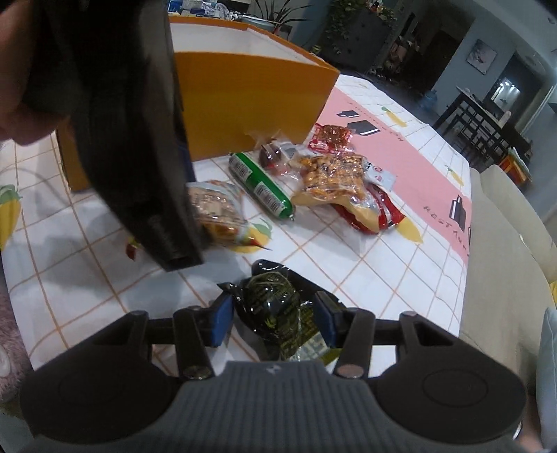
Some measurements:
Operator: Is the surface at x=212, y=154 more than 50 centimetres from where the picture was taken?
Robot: nope
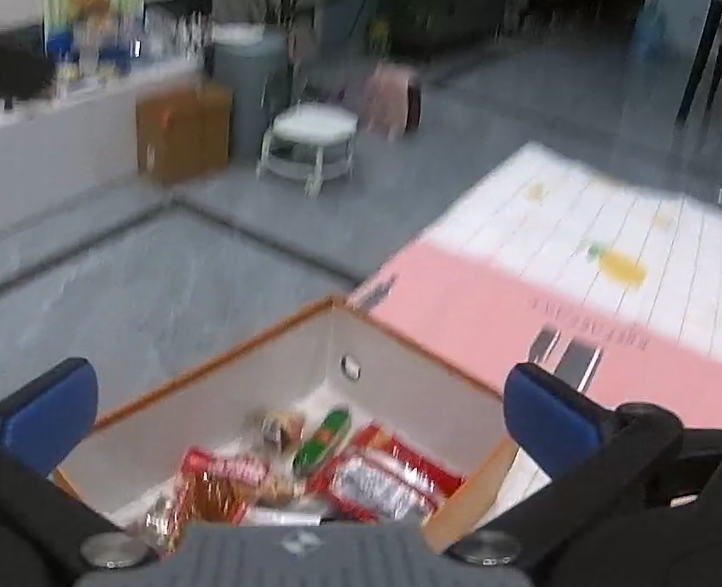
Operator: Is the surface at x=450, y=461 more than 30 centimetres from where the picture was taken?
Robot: yep
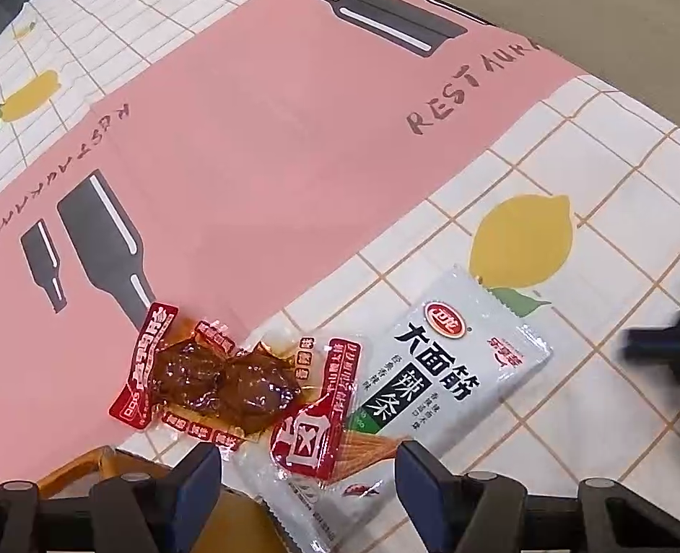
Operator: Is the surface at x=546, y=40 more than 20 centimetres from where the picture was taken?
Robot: yep
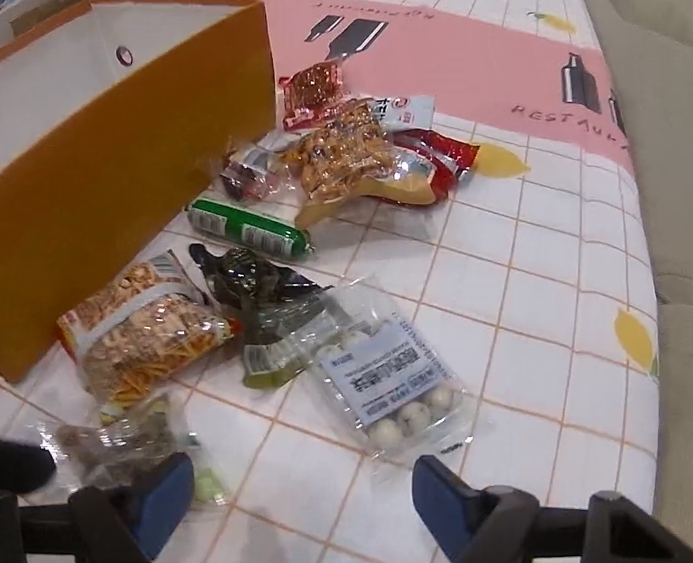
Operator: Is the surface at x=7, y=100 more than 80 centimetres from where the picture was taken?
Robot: nope
